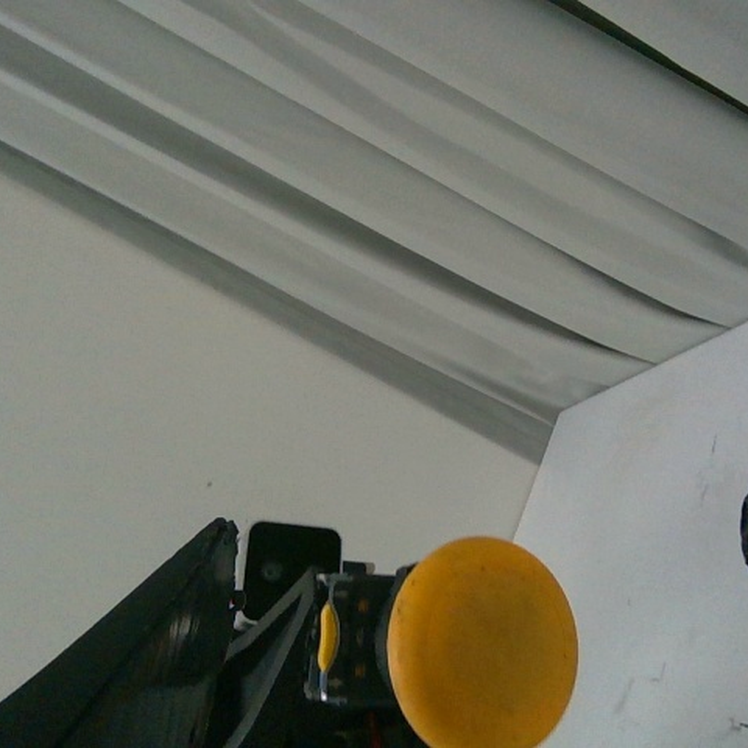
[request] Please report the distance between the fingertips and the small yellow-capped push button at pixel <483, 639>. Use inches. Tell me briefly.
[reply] The small yellow-capped push button at pixel <483, 639> lies roughly 0.7 in from the fingertips.
